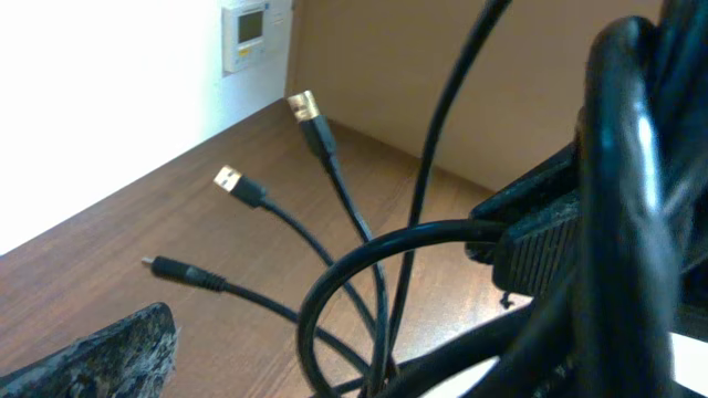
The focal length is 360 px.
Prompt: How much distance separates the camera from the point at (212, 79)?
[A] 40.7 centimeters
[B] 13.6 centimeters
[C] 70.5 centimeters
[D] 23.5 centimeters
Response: C

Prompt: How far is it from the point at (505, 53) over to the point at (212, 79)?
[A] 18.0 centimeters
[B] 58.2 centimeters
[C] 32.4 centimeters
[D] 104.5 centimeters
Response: B

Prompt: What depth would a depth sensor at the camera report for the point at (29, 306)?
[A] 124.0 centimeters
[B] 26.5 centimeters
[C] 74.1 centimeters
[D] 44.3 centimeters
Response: D

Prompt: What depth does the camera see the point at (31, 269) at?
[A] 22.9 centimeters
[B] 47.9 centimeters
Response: B

